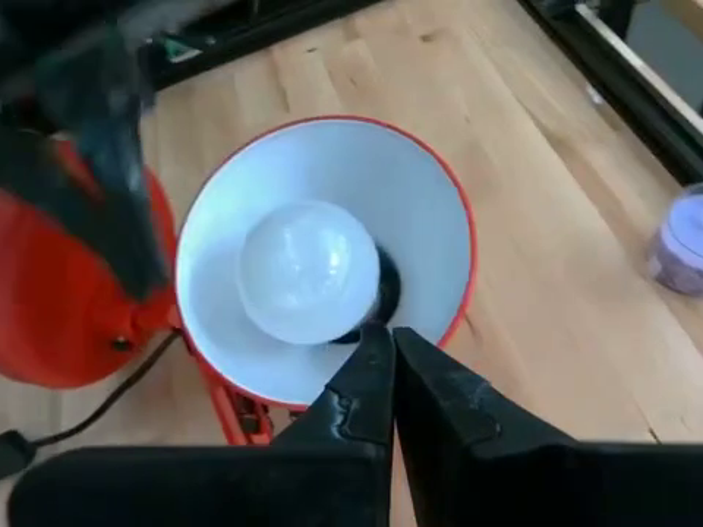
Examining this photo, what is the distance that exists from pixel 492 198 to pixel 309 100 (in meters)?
0.195

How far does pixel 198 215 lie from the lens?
0.196 m

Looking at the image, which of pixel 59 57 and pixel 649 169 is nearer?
pixel 59 57

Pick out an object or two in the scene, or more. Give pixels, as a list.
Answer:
- frosted white lightbulb [308, 271]

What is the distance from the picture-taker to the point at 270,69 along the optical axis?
46.7 centimetres

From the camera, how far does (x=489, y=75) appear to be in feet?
1.297

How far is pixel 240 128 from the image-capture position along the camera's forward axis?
1.420ft

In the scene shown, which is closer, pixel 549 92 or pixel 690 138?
pixel 690 138

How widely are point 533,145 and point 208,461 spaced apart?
362mm

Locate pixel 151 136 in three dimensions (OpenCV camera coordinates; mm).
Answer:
(-195, -123, 457)

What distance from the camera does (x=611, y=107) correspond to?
351 mm

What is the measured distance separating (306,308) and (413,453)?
0.090 m

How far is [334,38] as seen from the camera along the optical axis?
1.533 feet

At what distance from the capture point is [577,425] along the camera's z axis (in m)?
0.254

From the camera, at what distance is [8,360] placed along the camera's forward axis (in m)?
0.222

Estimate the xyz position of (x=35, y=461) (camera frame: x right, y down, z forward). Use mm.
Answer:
(-213, 134, 314)

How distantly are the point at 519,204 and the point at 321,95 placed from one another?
20.7 cm

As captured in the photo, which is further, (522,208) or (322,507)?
(522,208)
